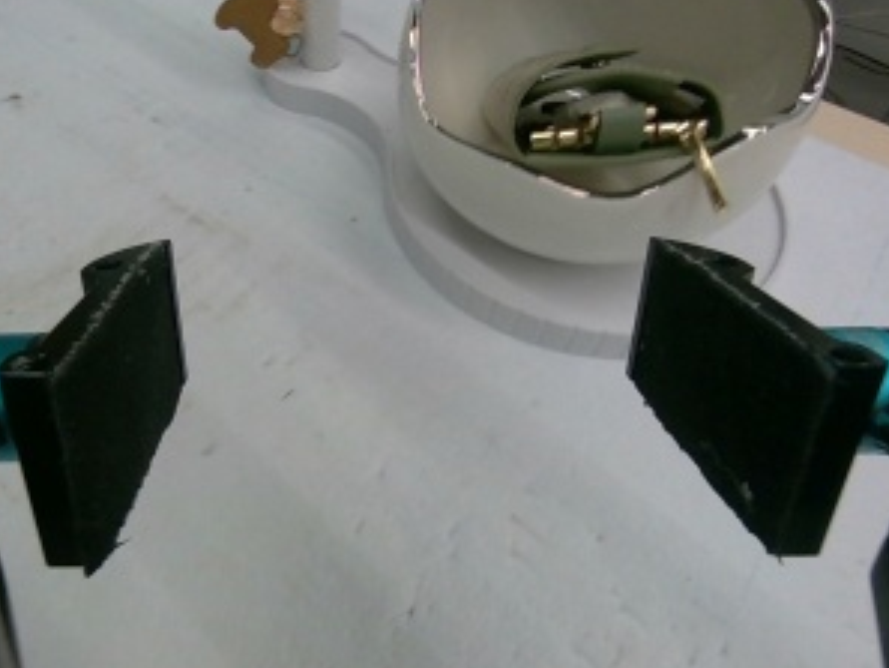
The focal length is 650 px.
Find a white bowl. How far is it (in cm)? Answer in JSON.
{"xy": [719, 16], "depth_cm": 21.5}
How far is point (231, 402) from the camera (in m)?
0.221
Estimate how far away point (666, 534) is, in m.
0.199
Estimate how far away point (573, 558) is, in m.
0.194
